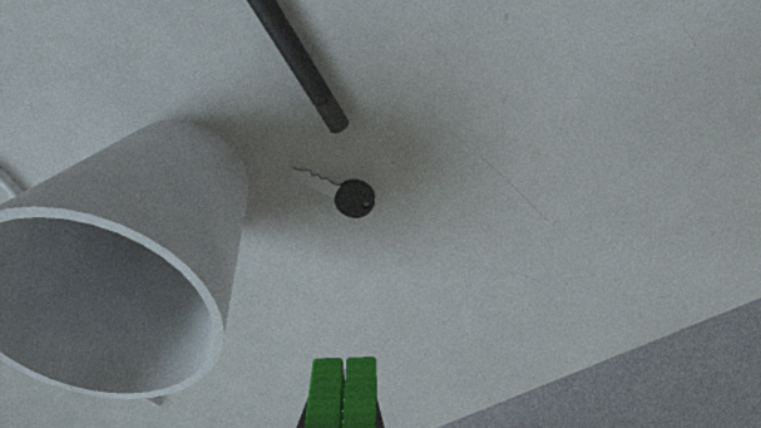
Input: teleop check: sideways distance from claw to the key? Report lengths in mm.
Output: 7 mm to the left
Input: Does the ray from the fingers go within 49 mm of the cup? Reply YES or NO.
Output: NO
Input: Determine if the end effector, advanced 100 mm along its pointing direction, would still be short of the cup. Reply YES or NO.
Output: NO
